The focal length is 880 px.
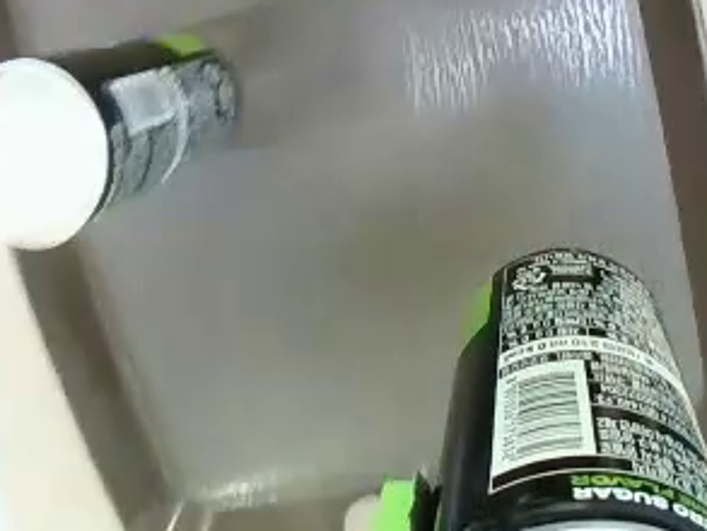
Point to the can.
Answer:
[577, 411]

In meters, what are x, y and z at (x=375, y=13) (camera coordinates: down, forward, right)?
(-0.094, 0.317, 0.006)

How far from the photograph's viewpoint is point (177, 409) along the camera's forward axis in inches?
15.33

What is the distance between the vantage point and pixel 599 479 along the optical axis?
0.112 m

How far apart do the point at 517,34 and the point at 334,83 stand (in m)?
0.071

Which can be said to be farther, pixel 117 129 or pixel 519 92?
pixel 519 92

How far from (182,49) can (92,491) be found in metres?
0.229

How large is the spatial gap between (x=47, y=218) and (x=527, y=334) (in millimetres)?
148

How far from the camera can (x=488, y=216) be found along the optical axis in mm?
334

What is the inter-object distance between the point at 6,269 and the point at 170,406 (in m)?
0.099

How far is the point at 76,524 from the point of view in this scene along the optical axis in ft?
1.407

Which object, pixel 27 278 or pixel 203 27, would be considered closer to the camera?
pixel 203 27

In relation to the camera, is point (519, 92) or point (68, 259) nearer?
point (519, 92)

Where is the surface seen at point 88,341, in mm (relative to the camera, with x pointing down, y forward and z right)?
(33, 377, -119)

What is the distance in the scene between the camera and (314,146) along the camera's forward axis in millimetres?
338

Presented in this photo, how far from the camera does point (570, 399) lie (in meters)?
0.132

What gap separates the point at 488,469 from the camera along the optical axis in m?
0.124

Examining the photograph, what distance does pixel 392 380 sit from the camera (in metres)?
0.364
